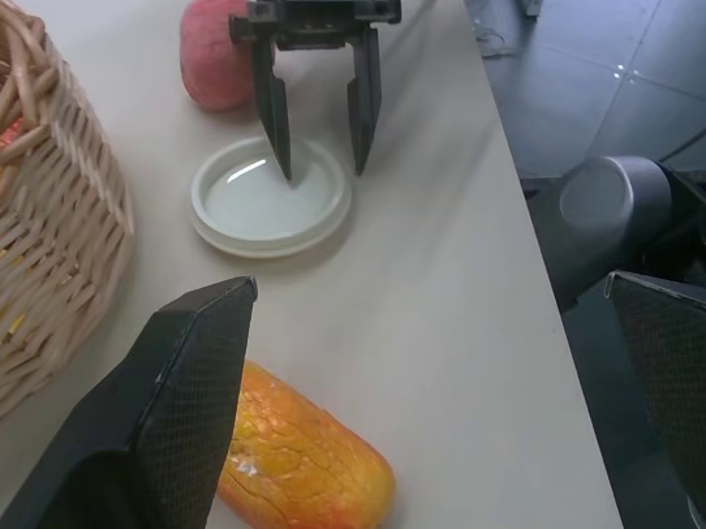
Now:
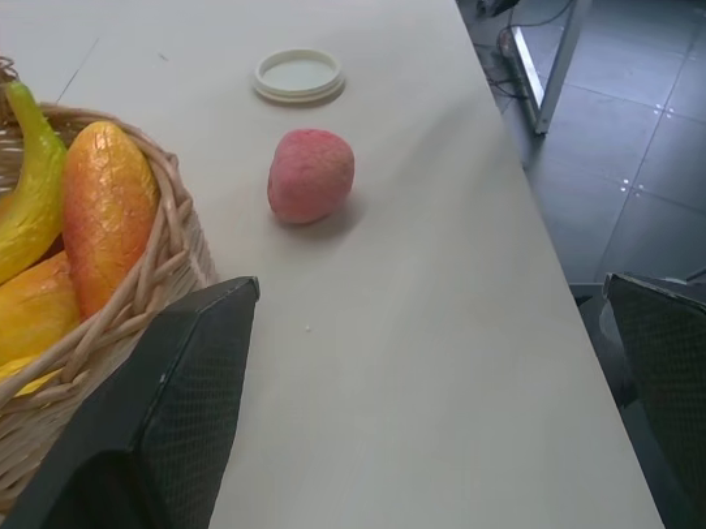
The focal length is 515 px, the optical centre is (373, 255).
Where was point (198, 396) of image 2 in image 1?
on the gripper
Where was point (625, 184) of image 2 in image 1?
[619, 70]
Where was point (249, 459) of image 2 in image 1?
hidden
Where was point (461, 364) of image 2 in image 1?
[385, 248]
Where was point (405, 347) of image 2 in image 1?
[328, 233]
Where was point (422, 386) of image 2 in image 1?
[342, 272]
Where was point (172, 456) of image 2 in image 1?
on the gripper
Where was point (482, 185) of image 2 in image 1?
[424, 60]
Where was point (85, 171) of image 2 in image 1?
out of view
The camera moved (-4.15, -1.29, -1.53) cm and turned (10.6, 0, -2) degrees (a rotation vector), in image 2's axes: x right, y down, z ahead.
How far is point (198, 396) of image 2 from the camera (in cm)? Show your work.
Match in image 1: it moves with the camera, so can't triangulate
Depth ≈ 7.1 cm
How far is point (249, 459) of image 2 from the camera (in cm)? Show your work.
Match in image 1: hidden, so can't triangulate
Depth ≈ 23.8 cm
